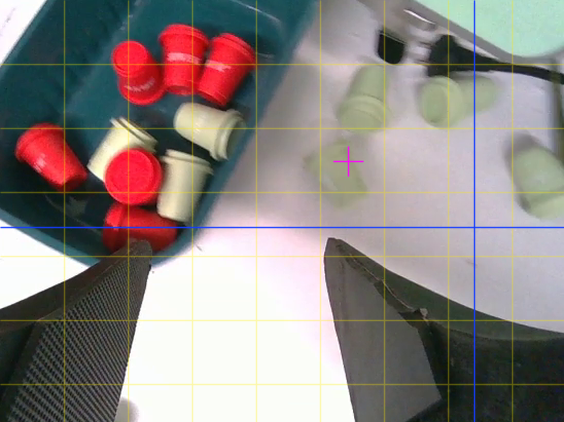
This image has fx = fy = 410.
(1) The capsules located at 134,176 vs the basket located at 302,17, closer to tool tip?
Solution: The capsules
